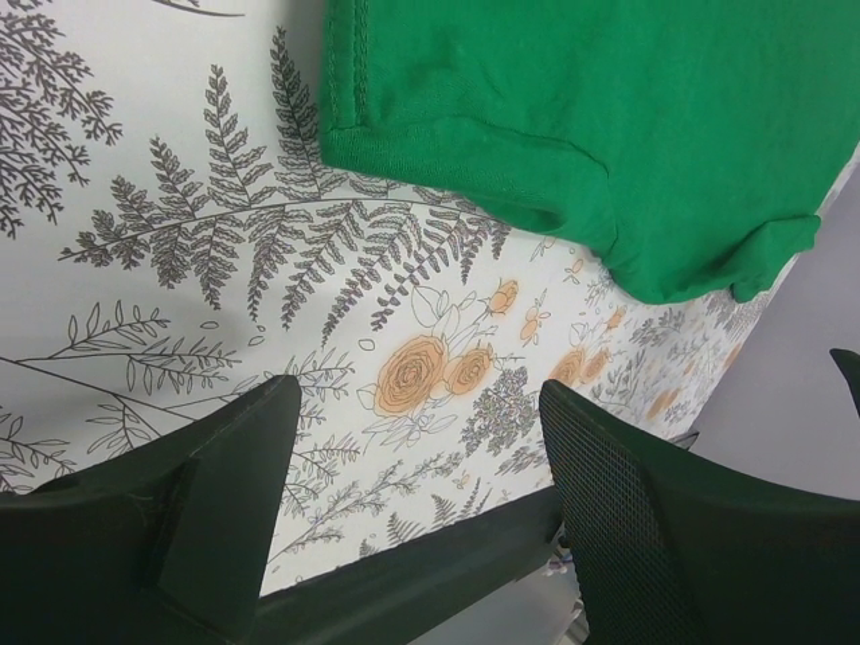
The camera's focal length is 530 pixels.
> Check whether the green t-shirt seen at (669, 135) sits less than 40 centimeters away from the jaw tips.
yes
